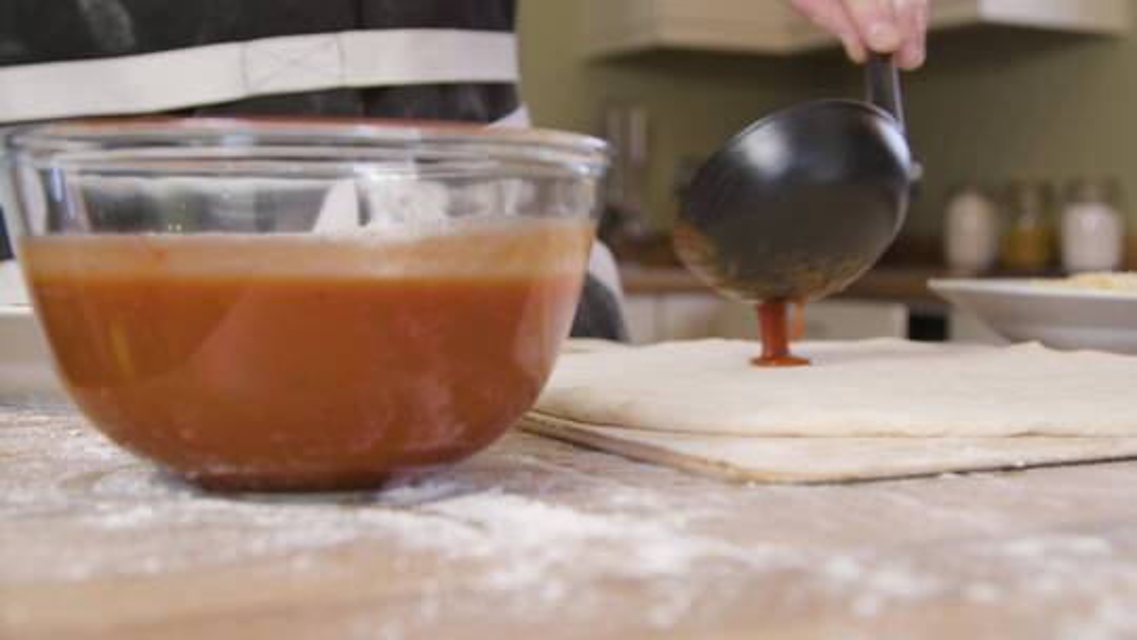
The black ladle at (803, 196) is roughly 9.7 centimetres across.
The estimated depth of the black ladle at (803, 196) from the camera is 87.8 centimetres.
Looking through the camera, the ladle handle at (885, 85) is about 97.6 centimetres away.
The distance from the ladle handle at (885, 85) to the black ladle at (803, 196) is 11.9 centimetres.
